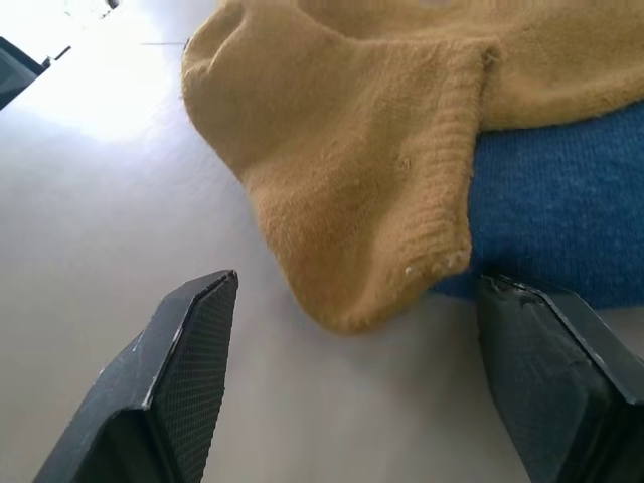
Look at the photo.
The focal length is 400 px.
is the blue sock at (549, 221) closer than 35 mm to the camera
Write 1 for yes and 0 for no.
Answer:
0
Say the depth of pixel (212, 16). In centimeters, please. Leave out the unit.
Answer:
17.3
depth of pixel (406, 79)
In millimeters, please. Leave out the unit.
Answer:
110
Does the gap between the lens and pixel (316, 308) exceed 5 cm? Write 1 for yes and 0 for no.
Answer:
1
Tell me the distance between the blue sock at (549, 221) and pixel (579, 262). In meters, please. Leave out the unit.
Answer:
0.010
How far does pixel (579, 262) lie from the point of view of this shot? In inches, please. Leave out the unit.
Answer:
3.3
